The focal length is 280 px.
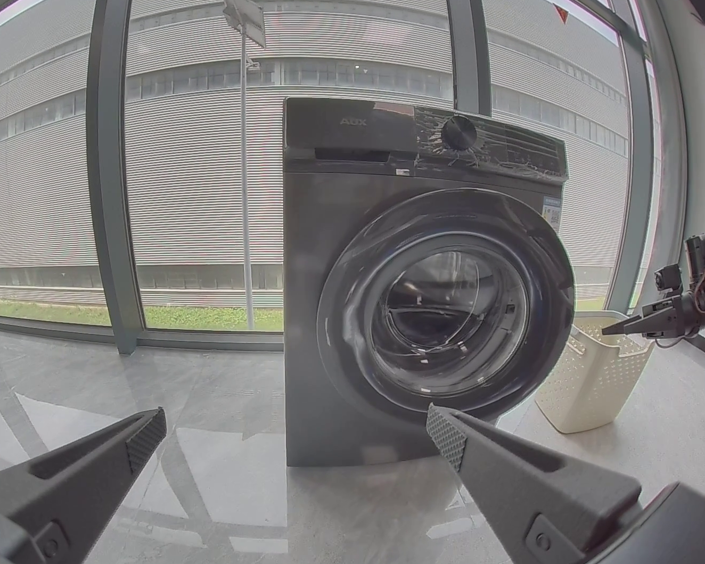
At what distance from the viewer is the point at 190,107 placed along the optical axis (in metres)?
0.839

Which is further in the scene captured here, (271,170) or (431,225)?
(271,170)

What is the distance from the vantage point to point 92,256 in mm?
907

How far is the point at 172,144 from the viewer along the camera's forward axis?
86.9cm

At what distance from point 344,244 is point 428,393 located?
0.394 m

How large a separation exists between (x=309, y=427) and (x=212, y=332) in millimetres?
782

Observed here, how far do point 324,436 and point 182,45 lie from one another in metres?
1.446

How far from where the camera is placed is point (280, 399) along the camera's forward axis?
0.888 m

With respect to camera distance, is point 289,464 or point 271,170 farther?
point 271,170

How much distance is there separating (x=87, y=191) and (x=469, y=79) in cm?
168.3

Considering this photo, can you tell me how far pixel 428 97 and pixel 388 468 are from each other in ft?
4.340

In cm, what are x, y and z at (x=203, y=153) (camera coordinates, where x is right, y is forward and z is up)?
(-56.3, 91.1, 51.2)

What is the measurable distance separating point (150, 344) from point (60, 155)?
0.998 metres

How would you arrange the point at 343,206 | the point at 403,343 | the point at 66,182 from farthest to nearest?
the point at 66,182 → the point at 403,343 → the point at 343,206

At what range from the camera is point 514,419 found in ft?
2.880

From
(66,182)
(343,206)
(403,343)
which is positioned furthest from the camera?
(66,182)

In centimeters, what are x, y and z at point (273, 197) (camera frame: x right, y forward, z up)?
(-30.0, 102.6, 33.5)

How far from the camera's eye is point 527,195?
506 millimetres

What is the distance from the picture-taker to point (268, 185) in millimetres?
1006

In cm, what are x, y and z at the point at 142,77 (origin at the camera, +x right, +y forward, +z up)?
(-80.7, 74.1, 85.0)

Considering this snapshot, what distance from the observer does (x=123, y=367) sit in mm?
865

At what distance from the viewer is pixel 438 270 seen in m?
0.537

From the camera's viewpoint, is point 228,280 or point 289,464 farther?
point 228,280
